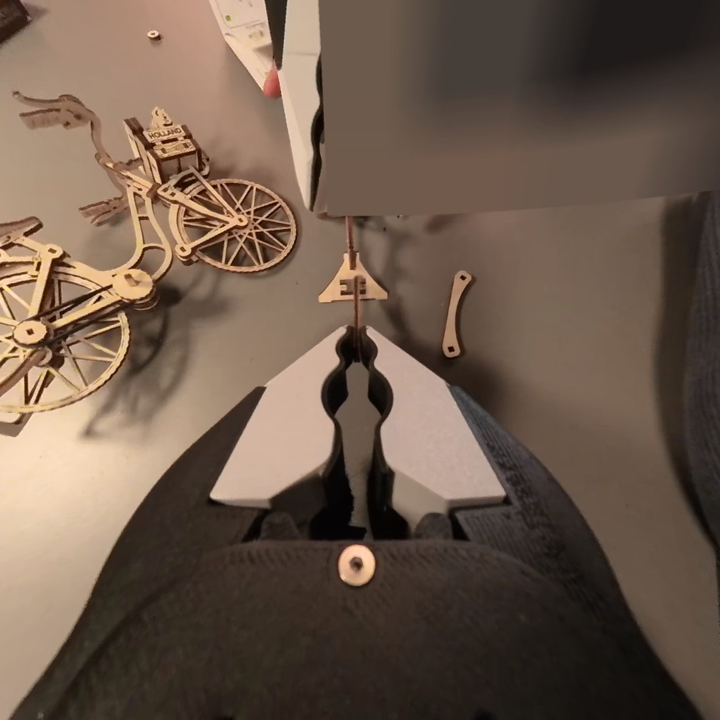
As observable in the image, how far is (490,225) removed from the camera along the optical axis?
0.199 m

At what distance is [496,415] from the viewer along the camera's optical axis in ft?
0.518

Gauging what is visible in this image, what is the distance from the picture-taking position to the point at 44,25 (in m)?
0.264

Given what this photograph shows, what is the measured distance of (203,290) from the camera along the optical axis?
18.0 centimetres

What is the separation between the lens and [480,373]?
0.543ft

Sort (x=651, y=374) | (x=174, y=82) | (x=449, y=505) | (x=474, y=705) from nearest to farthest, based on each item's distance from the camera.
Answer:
(x=474, y=705) → (x=449, y=505) → (x=651, y=374) → (x=174, y=82)

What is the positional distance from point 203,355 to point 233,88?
22.7 centimetres

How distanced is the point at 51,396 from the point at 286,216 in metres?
0.165

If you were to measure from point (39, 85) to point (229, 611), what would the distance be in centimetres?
39.5

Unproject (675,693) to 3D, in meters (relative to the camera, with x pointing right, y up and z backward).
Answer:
(0.043, -0.045, -0.041)

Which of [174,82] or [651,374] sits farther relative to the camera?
[174,82]

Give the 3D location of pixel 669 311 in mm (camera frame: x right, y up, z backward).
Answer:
(183, 28, -178)

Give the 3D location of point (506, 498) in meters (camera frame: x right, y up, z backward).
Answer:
(0.031, -0.030, -0.065)

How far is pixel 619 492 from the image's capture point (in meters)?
0.146

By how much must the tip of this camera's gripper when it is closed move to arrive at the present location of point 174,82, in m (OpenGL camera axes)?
(-0.148, 0.206, -0.089)

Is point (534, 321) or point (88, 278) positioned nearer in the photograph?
point (88, 278)

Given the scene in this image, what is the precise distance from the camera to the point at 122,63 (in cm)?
24.8

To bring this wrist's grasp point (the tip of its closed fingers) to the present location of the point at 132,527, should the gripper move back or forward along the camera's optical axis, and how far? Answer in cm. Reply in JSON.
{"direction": "back", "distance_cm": 9.4}

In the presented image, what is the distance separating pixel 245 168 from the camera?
212 mm

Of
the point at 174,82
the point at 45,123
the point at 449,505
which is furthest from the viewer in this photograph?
the point at 174,82

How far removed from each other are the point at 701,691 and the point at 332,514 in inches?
6.44

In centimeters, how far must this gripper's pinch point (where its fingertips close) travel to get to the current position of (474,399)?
7.1

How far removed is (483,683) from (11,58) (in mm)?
468

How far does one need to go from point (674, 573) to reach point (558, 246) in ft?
0.584

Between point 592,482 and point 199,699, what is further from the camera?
point 592,482

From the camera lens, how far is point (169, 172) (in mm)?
175

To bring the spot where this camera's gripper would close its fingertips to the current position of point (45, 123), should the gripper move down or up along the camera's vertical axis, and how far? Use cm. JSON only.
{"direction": "up", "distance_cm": 9.4}
